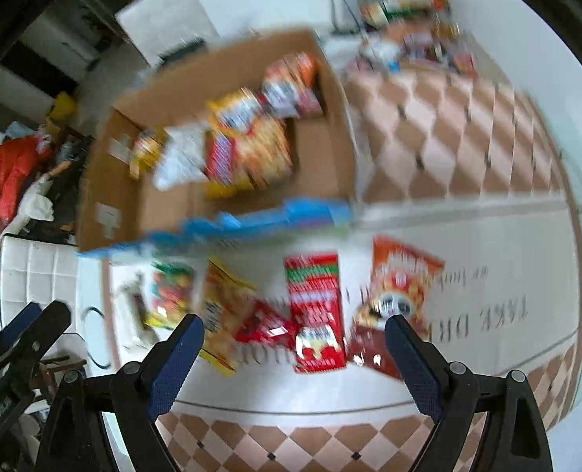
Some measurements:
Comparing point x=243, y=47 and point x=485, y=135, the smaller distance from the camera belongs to point x=243, y=47.
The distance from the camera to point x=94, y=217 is 24 centimeters.
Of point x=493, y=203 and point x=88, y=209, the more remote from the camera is point x=493, y=203.
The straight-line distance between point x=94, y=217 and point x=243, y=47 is 29 centimeters.
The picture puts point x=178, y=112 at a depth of 33 centimeters.
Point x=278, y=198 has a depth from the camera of 32 centimeters.
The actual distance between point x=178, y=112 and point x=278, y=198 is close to 23 centimeters.
